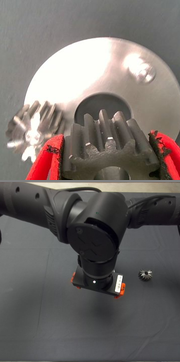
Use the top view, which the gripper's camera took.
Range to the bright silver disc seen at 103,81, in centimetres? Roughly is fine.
Approx. 16 centimetres

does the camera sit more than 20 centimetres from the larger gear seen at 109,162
Nope

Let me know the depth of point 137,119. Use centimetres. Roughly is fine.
Approx. 17 centimetres

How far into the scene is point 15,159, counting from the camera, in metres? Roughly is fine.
Approx. 0.19 metres

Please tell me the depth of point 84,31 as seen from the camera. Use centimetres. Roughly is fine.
Approx. 15 centimetres

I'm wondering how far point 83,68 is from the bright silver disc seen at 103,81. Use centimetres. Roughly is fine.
Approx. 2 centimetres

